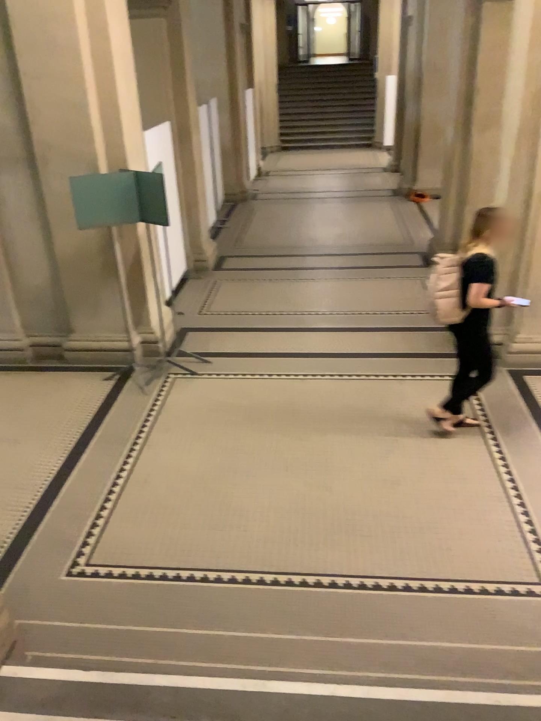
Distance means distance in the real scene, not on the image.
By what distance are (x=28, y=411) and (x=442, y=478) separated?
3.29 metres

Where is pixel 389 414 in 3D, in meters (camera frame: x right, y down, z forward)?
(0.95, 0.49, 4.76)

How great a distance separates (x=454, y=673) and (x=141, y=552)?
180 cm

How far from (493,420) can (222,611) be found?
8.66ft

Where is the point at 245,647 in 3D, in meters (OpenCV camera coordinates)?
(-0.12, 1.44, 2.92)

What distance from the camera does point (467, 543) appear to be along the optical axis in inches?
137

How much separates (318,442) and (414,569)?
135 centimetres

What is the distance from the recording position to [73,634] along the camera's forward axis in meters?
3.02

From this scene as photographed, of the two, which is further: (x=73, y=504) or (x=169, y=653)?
(x=73, y=504)

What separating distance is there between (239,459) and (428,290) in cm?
179

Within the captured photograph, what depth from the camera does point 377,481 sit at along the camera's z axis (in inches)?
158

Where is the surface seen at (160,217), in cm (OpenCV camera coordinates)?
(-88, -110, 488)

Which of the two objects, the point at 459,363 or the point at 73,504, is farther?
the point at 459,363

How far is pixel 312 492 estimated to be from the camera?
3.95 metres

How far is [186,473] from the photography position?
4203mm

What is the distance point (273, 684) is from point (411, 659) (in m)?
0.70

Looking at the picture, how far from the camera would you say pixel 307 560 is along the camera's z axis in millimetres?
3410

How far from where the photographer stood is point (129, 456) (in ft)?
14.4

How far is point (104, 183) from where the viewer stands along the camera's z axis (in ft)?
15.7

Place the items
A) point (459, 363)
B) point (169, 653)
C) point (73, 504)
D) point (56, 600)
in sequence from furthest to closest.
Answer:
point (459, 363) → point (73, 504) → point (56, 600) → point (169, 653)

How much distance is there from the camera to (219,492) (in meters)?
4.00

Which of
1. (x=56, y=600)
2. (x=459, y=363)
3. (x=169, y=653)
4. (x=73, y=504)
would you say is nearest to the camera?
(x=169, y=653)
